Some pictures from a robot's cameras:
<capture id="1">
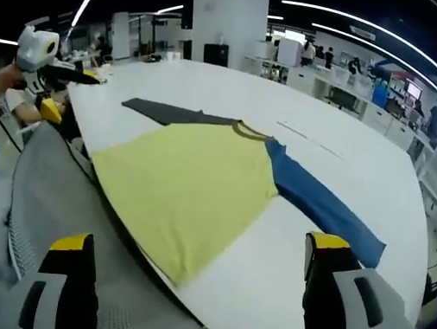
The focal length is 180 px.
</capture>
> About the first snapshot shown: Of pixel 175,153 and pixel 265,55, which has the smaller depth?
Comparing pixel 175,153 and pixel 265,55, the smaller distance from the camera belongs to pixel 175,153.
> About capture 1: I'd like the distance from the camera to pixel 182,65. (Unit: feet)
The camera is separated from pixel 182,65 by 4.3 feet.
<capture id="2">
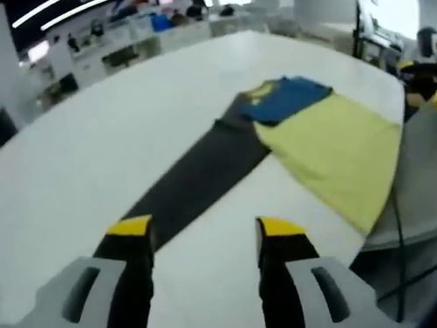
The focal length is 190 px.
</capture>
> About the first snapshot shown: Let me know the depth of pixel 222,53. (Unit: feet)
The camera is separated from pixel 222,53 by 8.3 feet.
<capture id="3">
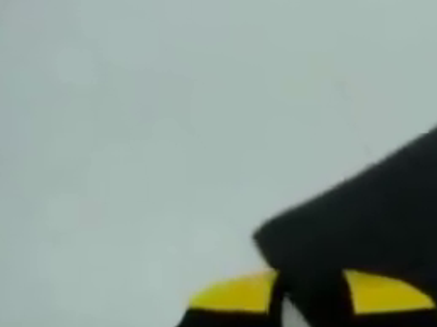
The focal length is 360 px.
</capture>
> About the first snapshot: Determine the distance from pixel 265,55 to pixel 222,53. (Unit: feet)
The distance of pixel 265,55 from pixel 222,53 is about 2.3 feet.
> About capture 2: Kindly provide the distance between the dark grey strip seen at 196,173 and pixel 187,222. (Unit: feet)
Between the dark grey strip seen at 196,173 and pixel 187,222, the distance is 0.3 feet.
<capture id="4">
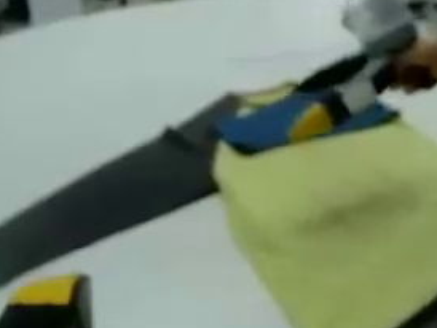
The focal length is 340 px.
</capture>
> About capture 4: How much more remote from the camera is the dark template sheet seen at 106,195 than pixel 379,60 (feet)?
The depth of the dark template sheet seen at 106,195 exceeds that of pixel 379,60 by 0.3 feet.
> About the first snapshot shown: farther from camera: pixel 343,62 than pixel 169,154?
yep
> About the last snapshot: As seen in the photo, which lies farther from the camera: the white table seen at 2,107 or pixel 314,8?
Comparing pixel 314,8 and the white table seen at 2,107, the more distant object is pixel 314,8.
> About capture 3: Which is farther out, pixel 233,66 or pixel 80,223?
Of the pair pixel 233,66 and pixel 80,223, the one farther out is pixel 233,66.
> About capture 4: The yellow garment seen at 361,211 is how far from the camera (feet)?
The camera is separated from the yellow garment seen at 361,211 by 1.2 feet.
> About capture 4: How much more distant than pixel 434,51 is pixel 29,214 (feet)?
Subtracting the depth of pixel 434,51 from that of pixel 29,214 gives 0.3 feet.
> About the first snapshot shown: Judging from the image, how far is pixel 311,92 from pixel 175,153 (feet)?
The direct distance between pixel 311,92 and pixel 175,153 works out to 7.7 feet.
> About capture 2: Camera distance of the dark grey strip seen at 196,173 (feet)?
The camera sees the dark grey strip seen at 196,173 at a depth of 1.1 feet.
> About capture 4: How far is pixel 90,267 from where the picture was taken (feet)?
Pixel 90,267 appears at a camera distance of 1.1 feet.
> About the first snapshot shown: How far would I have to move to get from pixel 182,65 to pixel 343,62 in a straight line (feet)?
The vector from pixel 182,65 to pixel 343,62 has a length of 20.3 feet.
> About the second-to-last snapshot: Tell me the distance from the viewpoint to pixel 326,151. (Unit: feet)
Pixel 326,151 appears at a camera distance of 0.5 feet.
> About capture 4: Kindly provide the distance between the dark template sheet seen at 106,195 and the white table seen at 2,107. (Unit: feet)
The Euclidean distance from the dark template sheet seen at 106,195 to the white table seen at 2,107 measures 1.2 feet.
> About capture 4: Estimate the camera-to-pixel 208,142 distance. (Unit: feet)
The camera sees pixel 208,142 at a depth of 1.6 feet.
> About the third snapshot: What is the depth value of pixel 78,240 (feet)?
Measured from the camera, pixel 78,240 is 0.5 feet away.
